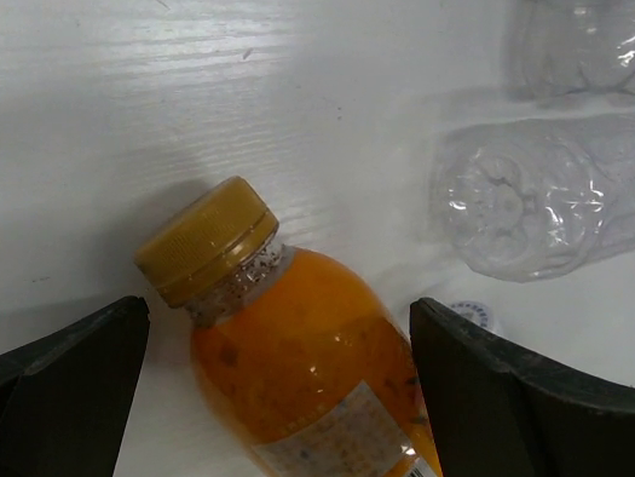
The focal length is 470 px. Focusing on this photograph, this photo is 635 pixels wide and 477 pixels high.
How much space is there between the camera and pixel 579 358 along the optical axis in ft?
1.01

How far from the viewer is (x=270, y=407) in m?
0.12

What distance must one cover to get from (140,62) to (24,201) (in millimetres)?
51

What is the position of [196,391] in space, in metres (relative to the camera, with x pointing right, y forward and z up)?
(-0.044, 0.167, -0.055)

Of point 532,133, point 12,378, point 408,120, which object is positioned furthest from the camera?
point 532,133

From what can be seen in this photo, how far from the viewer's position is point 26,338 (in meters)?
0.13

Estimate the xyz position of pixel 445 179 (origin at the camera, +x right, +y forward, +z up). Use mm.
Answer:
(54, 204, 25)

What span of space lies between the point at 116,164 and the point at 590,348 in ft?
1.01

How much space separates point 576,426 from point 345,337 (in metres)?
0.07

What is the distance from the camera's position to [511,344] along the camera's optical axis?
105 mm

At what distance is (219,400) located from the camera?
0.13 meters

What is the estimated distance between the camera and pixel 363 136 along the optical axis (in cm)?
18.1

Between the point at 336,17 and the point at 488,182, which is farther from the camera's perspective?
the point at 488,182

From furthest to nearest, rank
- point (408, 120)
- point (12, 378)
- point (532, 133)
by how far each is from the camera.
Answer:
1. point (532, 133)
2. point (408, 120)
3. point (12, 378)

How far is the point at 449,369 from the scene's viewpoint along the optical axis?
116 millimetres

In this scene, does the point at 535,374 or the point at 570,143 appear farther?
the point at 570,143

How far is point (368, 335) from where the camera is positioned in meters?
0.13

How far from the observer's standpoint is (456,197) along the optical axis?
20.6 centimetres

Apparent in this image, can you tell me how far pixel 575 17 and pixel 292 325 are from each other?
15.7 cm

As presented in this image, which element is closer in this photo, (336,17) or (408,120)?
(336,17)

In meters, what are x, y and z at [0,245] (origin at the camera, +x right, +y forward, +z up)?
(-0.087, 0.126, -0.002)

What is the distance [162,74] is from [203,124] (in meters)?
0.02

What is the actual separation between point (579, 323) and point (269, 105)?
24.6cm
